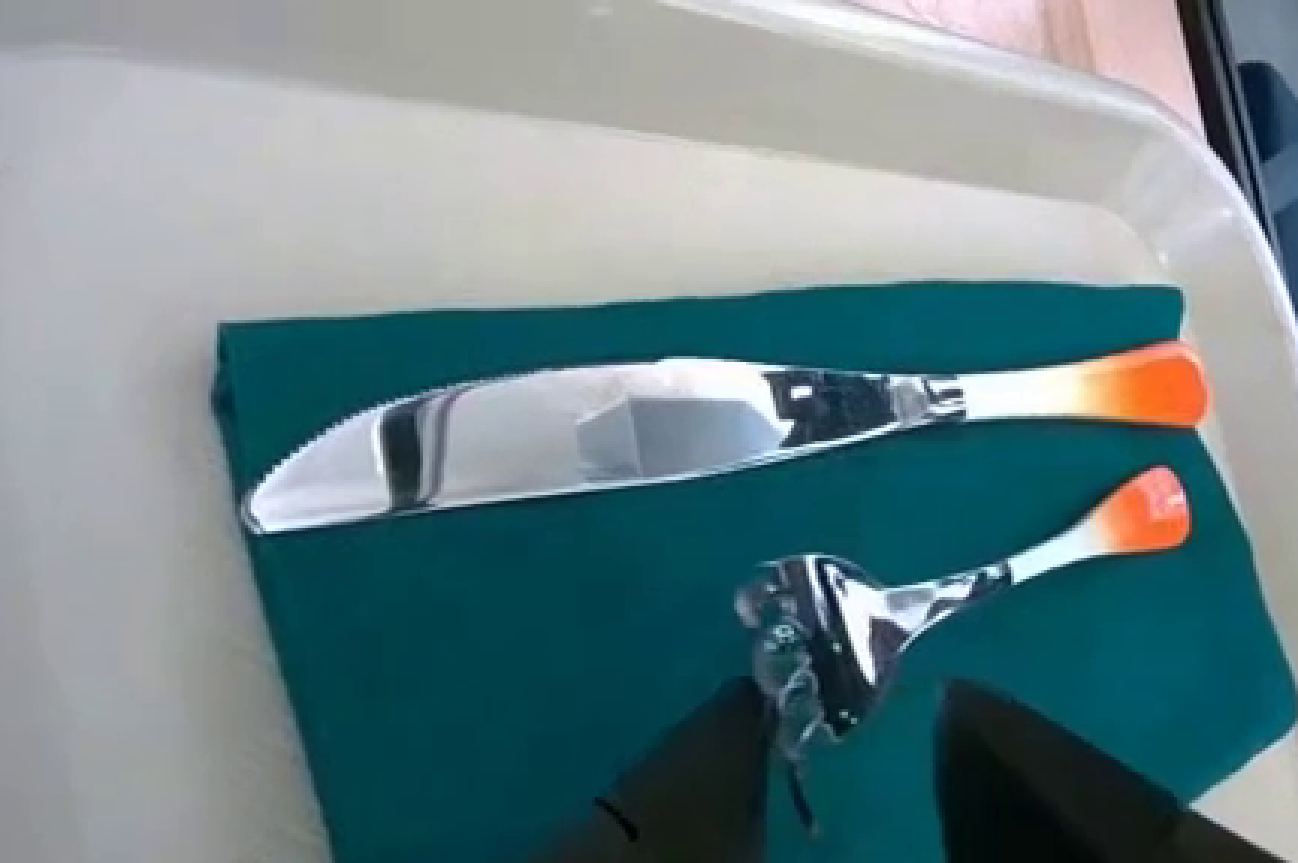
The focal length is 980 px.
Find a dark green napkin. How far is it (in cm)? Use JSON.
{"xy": [502, 635], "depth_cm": 13.9}
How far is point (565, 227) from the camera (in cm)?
16.2
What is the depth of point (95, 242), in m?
0.118
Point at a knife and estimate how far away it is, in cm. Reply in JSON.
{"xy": [632, 423], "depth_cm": 15.8}
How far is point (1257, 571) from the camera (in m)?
0.264
